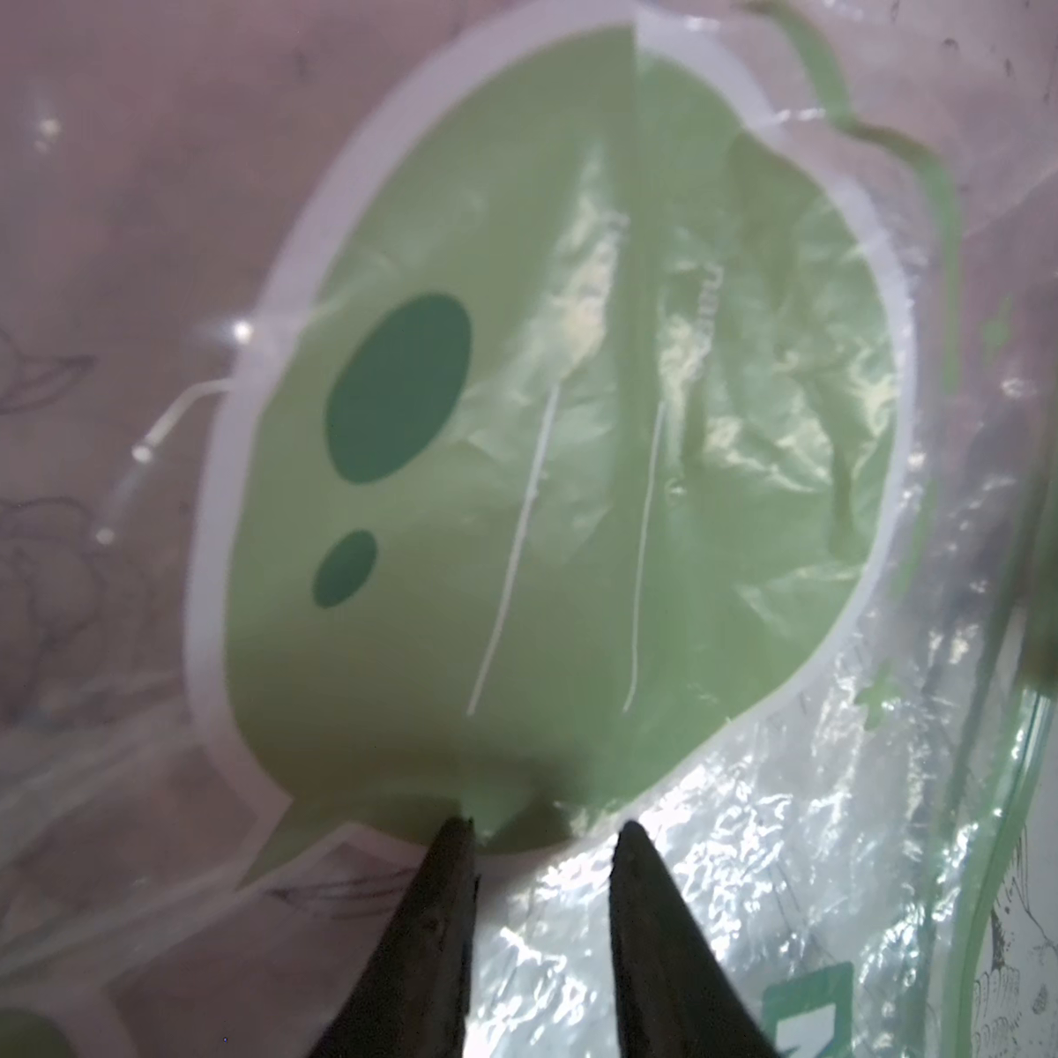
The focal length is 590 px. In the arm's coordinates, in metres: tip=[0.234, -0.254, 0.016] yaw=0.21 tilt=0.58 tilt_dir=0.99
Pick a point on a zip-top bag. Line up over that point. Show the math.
Zip-top bag: pixel (782, 870)
Going straight down, the gripper lands at: (530, 829)
Offset right in the picture ~ 0.061 m
Offset up in the picture ~ -0.026 m
Picture right, in the arm's axes = (cos(yaw), sin(yaw)) = (cos(0.21), sin(0.21)) = (0.978, 0.208)
Picture up, in the arm's axes = (-sin(yaw), cos(yaw)) = (-0.208, 0.978)
Move = offset right * picture right + offset up * picture up = 0.061 * (0.978, 0.208) + (-0.026) * (-0.208, 0.978) = (0.065, -0.013) m
New position = tip + move = (0.234, -0.254) + (0.065, -0.013) = (0.299, -0.267) m
Distance to move = sqrt(0.065**2 + (-0.013)**2) = 0.066 m
Lined up to begin with (within 0.02 m)? 0.066 >= 0.02, so no
